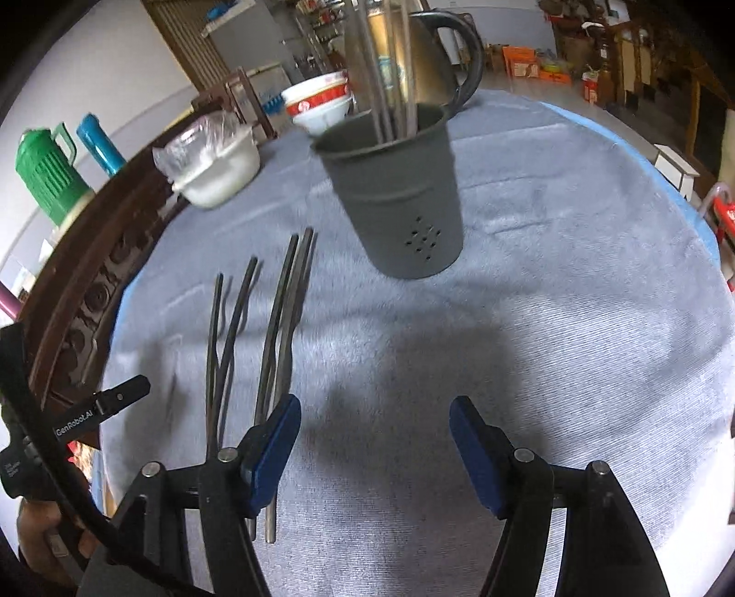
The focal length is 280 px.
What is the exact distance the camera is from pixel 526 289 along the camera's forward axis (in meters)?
0.160

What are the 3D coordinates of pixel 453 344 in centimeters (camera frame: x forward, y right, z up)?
(15.8, 4.7, -1.2)

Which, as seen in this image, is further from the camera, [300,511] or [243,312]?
[243,312]

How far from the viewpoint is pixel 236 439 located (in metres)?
0.169

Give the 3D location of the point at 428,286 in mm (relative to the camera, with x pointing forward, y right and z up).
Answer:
(184, 38, 25)

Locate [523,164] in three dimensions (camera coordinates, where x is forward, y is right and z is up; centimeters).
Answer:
(22.6, 15.6, 16.5)

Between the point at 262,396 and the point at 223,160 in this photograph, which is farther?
the point at 223,160

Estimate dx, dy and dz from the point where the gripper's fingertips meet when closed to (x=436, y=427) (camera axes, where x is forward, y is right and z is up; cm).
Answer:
(0.8, 3.2, -1.7)

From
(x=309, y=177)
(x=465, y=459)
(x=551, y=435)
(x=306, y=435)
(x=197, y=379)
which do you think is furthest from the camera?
(x=309, y=177)

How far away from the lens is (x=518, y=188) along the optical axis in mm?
209

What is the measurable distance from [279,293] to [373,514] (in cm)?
17.8

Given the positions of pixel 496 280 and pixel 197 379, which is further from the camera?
pixel 197 379

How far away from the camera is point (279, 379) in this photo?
7.17 inches

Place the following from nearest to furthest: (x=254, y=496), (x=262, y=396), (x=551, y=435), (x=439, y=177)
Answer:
(x=254, y=496)
(x=551, y=435)
(x=439, y=177)
(x=262, y=396)

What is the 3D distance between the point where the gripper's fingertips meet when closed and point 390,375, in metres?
0.034

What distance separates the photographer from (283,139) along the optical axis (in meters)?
0.515

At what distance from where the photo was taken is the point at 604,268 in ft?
0.475

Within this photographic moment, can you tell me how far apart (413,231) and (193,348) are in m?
0.227

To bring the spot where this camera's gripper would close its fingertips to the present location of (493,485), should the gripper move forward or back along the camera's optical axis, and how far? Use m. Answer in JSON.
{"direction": "back", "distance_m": 0.063}

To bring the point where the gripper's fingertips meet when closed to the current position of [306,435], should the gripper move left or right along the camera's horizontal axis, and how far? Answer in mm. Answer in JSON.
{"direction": "left", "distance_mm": 40}

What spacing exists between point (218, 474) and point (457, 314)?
0.488 ft

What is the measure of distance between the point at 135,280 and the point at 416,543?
1.999ft

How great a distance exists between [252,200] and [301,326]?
11.00 inches

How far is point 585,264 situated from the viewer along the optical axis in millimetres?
152

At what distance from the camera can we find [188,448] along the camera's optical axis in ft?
0.580

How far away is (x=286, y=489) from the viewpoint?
142mm

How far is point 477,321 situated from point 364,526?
0.435 ft
